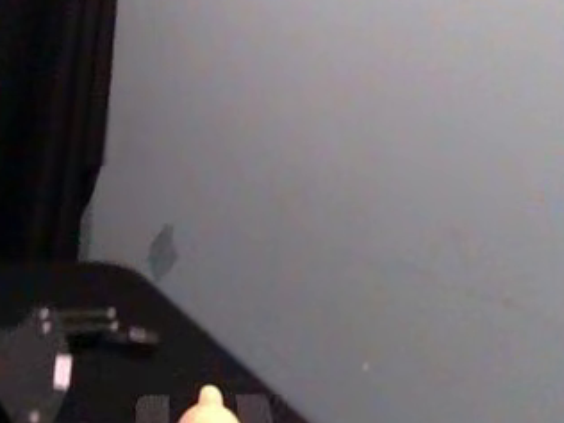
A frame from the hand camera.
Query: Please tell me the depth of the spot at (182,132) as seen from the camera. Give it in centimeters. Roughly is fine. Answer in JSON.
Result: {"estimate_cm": 80}
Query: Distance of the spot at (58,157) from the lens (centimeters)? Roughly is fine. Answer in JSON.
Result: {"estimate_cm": 94}
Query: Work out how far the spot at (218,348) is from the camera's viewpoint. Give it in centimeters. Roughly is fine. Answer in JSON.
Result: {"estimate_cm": 72}
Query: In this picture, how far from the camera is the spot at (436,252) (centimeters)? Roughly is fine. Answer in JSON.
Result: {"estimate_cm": 54}
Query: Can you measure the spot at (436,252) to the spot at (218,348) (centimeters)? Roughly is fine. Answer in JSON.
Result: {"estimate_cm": 28}
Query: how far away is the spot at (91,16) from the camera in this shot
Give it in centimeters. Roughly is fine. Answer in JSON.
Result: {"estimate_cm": 92}
